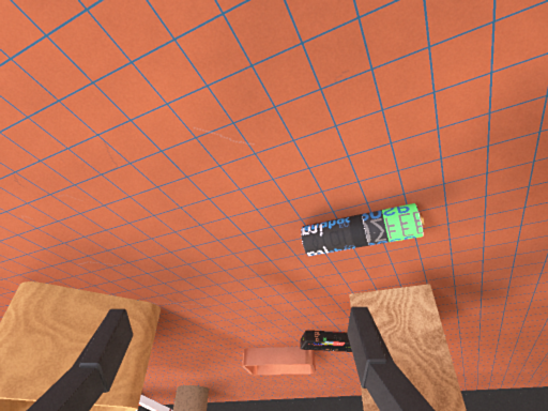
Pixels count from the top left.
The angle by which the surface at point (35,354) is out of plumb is 0 degrees.
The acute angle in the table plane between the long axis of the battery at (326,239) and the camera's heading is 67 degrees.
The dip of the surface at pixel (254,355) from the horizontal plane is 90 degrees.
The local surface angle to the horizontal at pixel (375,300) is 90 degrees.
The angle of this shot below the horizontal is 37 degrees.
